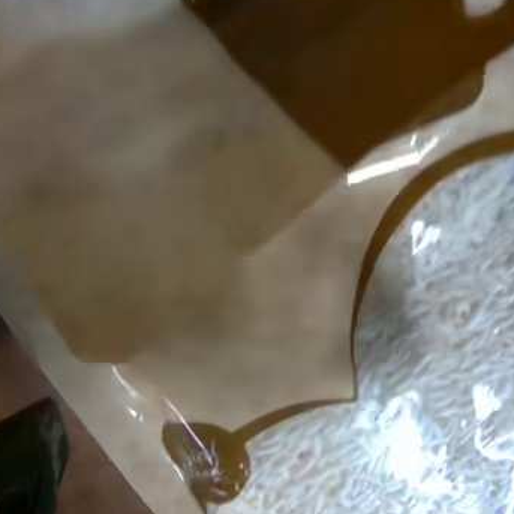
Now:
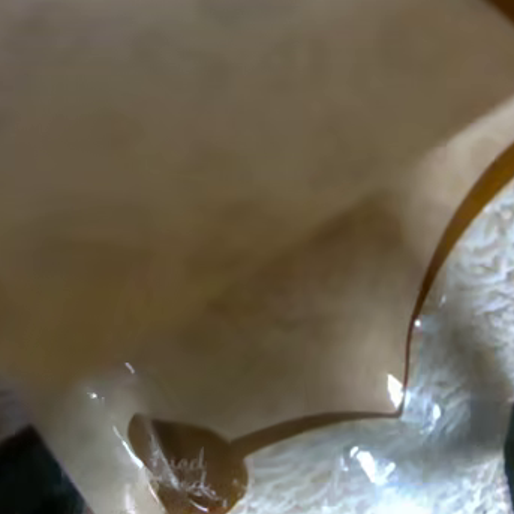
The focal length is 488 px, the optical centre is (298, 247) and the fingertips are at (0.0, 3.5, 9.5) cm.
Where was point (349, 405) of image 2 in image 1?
[316, 395]
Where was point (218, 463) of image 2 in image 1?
[225, 451]
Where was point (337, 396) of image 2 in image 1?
[305, 389]
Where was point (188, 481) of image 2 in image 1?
[206, 470]
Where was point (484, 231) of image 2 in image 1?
[396, 255]
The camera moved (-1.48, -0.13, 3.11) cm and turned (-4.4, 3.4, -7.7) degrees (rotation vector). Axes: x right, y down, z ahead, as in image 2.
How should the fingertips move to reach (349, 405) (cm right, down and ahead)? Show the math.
Same point in image 1: (316, 395)
Lens distortion: small
Corrected for the turn = (316, 395) rotated by (4.4, -3.4, 7.7) degrees = (270, 354)
Disparity in x = 270 - 349 = -79 px
Pixels from centre = 270 - 298 = -28 px
Depth = (focal length * move right - pixels from centre * move ahead) / disparity = (488 * (-1.48) - (-28) * 3.11) / (-79) = (-722.24 - (-87.08)) / (-79) = -635.16 / (-79) = 8.0 cm
Right of the camera = (x - centre x) * depth / focal length = (349 - 298) * 8.0 / 488 = 0.8 cm
Down from the camera = (y - centre y) * depth / focal length = (405 - 247) * 8.0 / 488 = 2.6 cm
From the fingertips = (right, down, depth) - fingertips = (0.8, 2.6, 8.0) - (0.0, 3.5, 9.5) = (0.8, -0.9, -1.5) cm
Between the fingers? maybe
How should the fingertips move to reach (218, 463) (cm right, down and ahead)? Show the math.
Same point in image 1: (225, 451)
Lens distortion: small
Corrected for the turn = (225, 451) rotated by (4.4, -3.4, 7.7) degrees = (174, 397)
Disparity in y = 397 - 463 = -66 px
Pixels from centre = 397 - 247 = 150 px
Depth = (focal length * move down - pixels from centre * move ahead) / disparity = (488 * (-0.13) - 150 * 3.11) / (-66) = (-63.44 - 466.5) / (-66) = -529.94 / (-66) = 8.0 cm
Right of the camera = (x - centre x) * depth / focal length = (218 - 298) * 8.0 / 488 = -1.3 cm
Down from the camera = (y - centre y) * depth / focal length = (463 - 247) * 8.0 / 488 = 3.5 cm
From the fingertips = (right, down, depth) - fingertips = (-1.3, 3.5, 8.0) - (0.0, 3.5, 9.5) = (-1.3, 0.0, -1.5) cm
Between the fingers? yes
